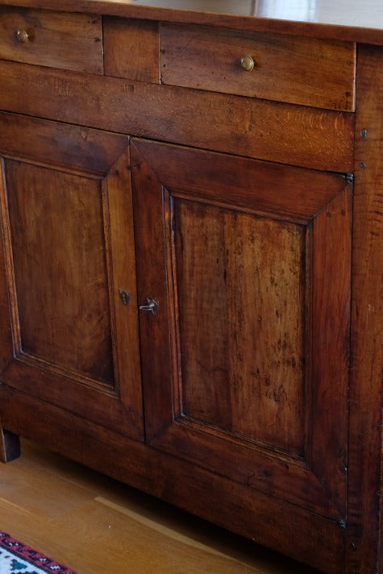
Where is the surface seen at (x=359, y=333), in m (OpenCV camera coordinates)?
(0.25, 0.07, 1.58)

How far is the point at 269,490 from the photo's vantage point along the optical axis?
1804 mm

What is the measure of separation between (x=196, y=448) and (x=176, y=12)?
0.77 m

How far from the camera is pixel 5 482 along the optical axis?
7.45ft

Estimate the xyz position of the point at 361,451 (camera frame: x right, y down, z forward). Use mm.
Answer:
(264, 256, 1633)

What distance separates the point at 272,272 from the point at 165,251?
0.74 feet

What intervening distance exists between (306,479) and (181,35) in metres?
0.74

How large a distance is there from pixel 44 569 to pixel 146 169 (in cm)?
76

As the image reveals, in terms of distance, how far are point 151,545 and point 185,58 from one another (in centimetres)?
93

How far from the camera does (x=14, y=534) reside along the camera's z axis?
81.4 inches

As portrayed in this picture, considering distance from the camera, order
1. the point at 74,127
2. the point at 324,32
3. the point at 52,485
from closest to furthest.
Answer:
1. the point at 324,32
2. the point at 74,127
3. the point at 52,485

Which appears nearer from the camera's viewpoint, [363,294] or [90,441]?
[363,294]

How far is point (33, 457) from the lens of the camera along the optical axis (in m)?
2.38

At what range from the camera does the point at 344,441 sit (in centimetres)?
166

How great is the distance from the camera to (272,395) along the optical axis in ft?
5.76

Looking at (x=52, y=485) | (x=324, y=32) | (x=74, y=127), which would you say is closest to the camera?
(x=324, y=32)

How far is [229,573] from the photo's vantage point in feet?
6.32

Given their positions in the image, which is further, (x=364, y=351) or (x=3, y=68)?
(x=3, y=68)

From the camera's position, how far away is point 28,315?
7.11 feet

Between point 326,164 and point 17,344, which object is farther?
point 17,344

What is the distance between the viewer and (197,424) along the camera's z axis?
1.90m

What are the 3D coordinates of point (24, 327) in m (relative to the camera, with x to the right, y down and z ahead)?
(-0.35, 0.08, 2.19)

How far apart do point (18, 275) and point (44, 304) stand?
0.09 meters
